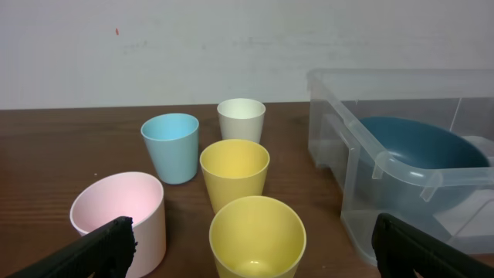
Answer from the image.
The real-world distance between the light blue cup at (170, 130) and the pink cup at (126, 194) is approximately 13 cm.
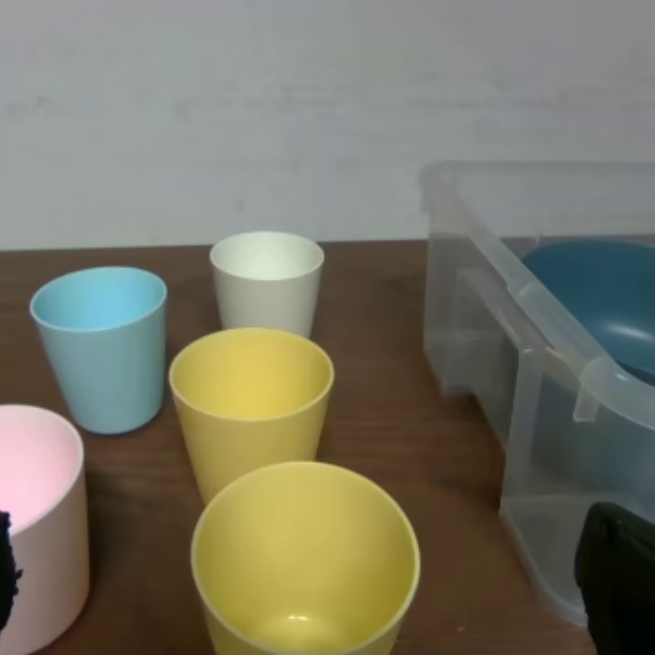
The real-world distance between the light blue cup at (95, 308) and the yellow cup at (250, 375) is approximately 11 cm.
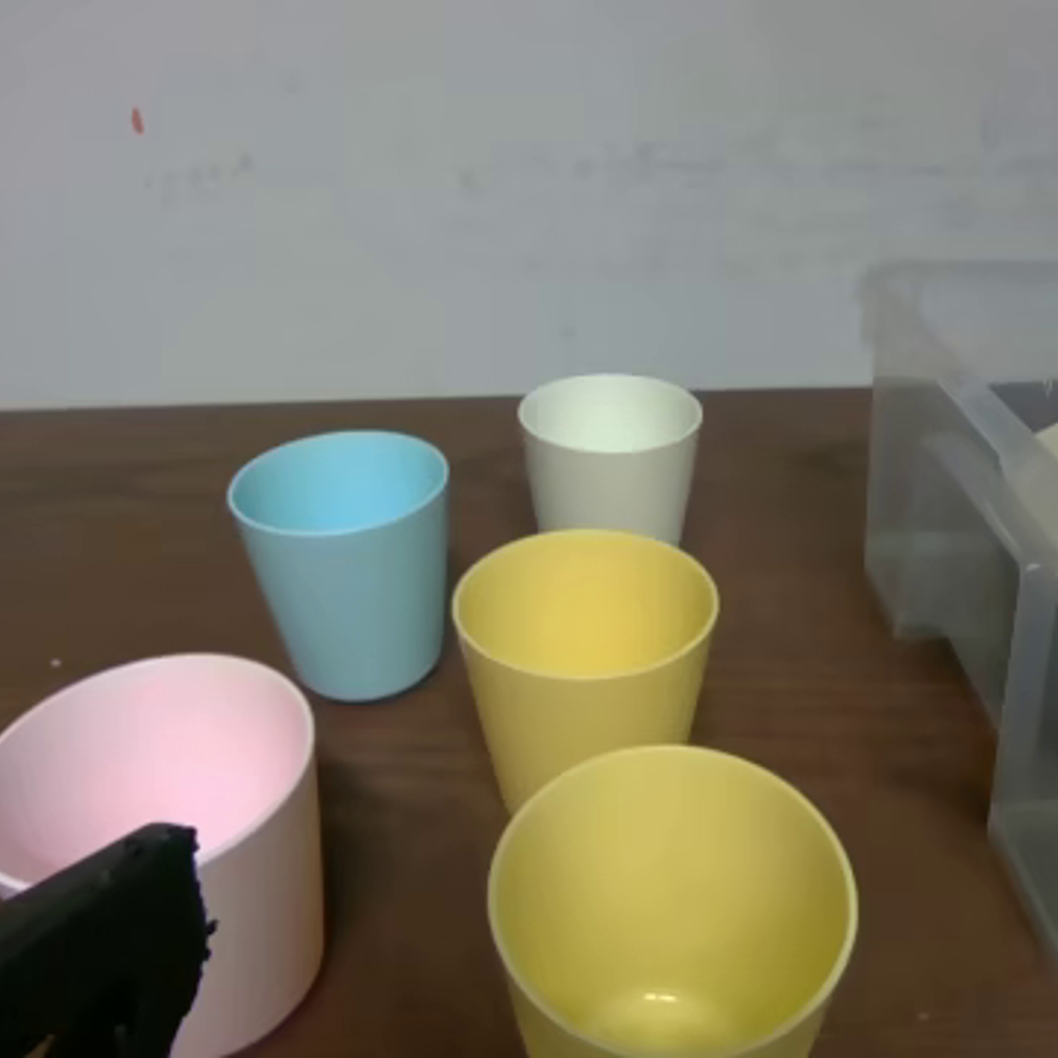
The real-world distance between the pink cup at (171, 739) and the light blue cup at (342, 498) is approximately 13 cm.
